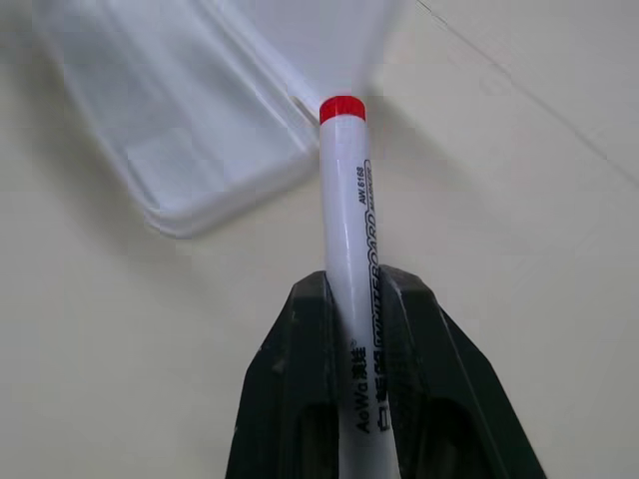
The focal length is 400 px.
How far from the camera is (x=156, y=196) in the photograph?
20.4cm

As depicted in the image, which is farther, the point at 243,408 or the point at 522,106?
the point at 522,106

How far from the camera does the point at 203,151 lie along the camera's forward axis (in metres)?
0.220

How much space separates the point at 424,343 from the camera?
0.065m

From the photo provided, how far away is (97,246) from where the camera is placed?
0.615 feet

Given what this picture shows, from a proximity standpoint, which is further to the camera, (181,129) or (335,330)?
(181,129)

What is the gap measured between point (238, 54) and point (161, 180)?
0.335ft

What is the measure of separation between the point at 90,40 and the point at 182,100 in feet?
0.247

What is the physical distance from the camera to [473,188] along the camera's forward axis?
0.234m

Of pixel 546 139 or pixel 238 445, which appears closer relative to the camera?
pixel 238 445

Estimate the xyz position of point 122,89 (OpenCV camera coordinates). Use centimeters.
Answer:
(-11.4, -8.9, 23.2)

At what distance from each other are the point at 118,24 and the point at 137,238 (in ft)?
0.520

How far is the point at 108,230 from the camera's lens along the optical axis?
0.192 metres

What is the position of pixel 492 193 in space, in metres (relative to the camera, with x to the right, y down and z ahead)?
(0.107, -0.028, 0.235)

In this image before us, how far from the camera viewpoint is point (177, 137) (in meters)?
0.222

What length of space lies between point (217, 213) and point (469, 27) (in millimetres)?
256

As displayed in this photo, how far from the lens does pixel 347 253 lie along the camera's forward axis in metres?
0.090

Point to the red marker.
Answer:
[348,239]
